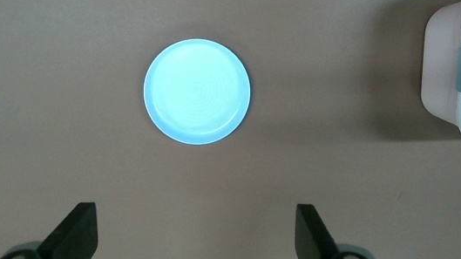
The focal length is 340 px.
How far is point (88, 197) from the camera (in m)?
0.639
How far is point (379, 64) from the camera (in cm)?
60.0
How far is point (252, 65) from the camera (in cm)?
60.1
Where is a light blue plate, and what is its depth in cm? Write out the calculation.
Pixel: (198, 89)
Opposite edges: (144, 92), (249, 92)
Apparent size = 249 - 144 = 105 px
Physical size ~ 18.5 cm
Distance = focal length * physical size / apparent size = 340 * 18.5 / 105 = 59.9 cm
